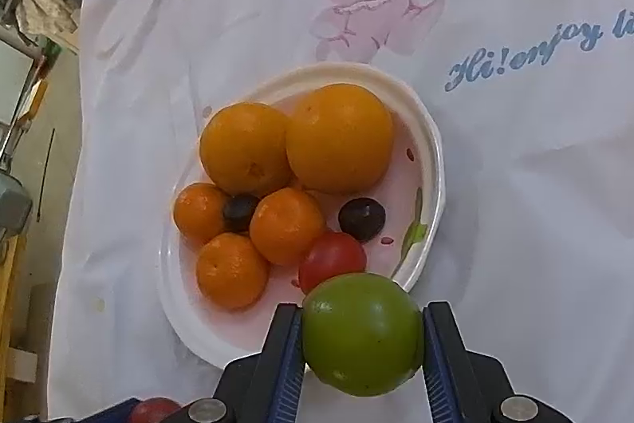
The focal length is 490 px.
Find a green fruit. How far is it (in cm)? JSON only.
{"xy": [361, 334], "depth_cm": 11.0}
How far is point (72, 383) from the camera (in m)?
0.30
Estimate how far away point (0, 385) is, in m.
1.07
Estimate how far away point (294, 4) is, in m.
0.37
